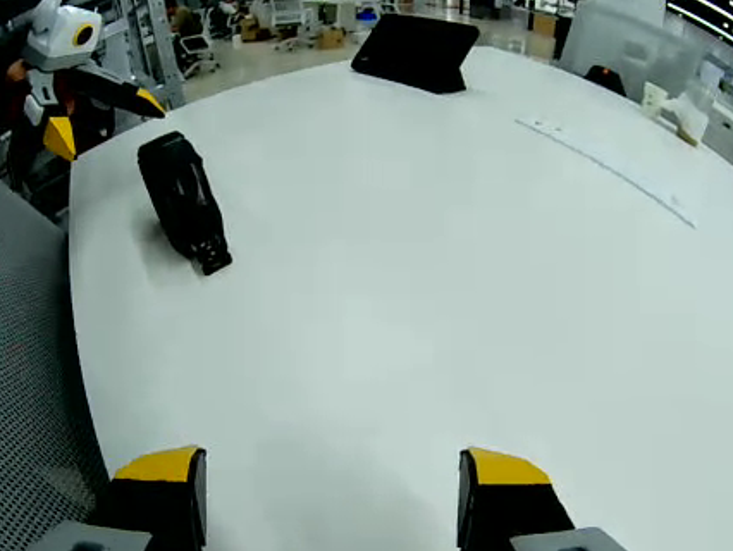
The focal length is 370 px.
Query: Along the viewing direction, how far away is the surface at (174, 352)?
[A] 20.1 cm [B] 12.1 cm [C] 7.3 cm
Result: [A] 20.1 cm
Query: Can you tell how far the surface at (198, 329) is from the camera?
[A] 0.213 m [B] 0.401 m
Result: [A] 0.213 m
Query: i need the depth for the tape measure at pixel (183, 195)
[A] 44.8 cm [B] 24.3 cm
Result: [B] 24.3 cm
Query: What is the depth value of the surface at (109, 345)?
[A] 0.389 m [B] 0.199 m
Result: [B] 0.199 m
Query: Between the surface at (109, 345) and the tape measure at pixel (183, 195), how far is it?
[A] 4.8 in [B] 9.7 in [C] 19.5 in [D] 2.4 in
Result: [A] 4.8 in
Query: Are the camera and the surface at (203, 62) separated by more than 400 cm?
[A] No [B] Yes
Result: [A] No
